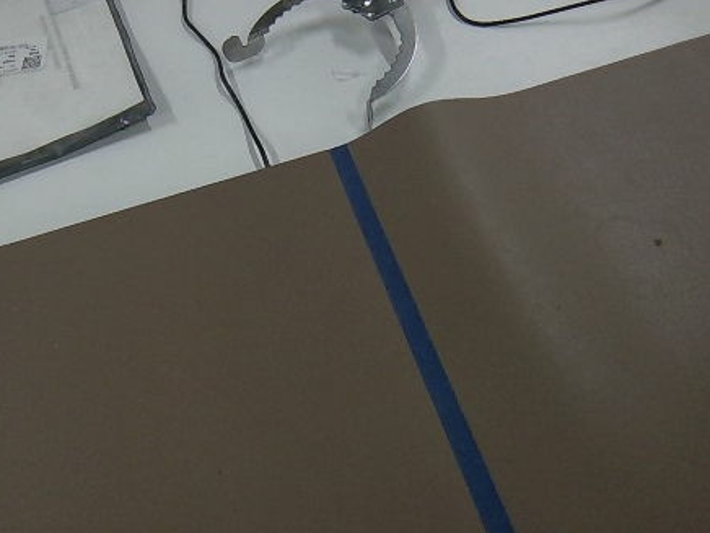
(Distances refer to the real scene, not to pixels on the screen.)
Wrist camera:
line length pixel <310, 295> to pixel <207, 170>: 231 mm
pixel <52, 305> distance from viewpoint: 366 mm
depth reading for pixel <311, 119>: 572 mm
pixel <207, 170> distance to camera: 553 mm
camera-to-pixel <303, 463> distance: 309 mm
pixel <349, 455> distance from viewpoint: 310 mm
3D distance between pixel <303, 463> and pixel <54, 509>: 106 mm
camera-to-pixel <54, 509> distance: 306 mm
